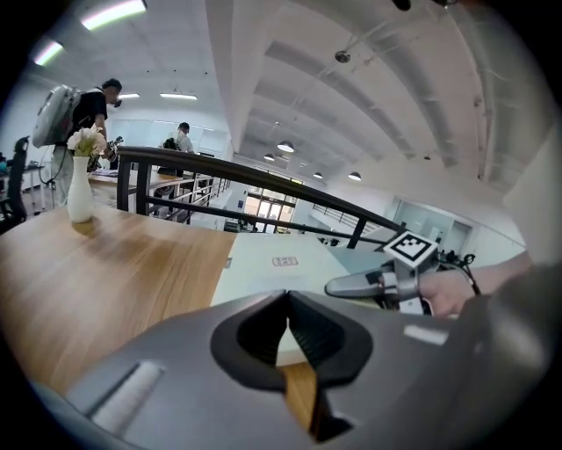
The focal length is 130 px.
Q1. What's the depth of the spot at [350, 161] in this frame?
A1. Its depth is about 220.5 in.

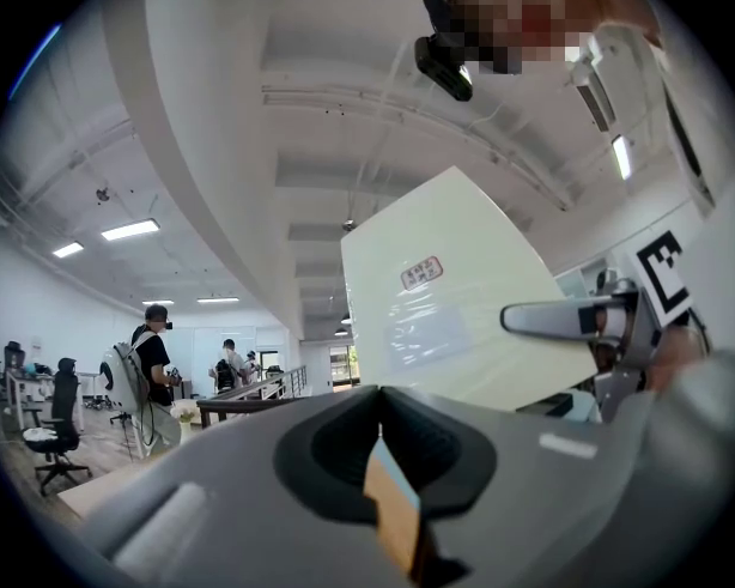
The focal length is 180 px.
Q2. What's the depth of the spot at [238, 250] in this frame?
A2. Its depth is about 55.2 in.

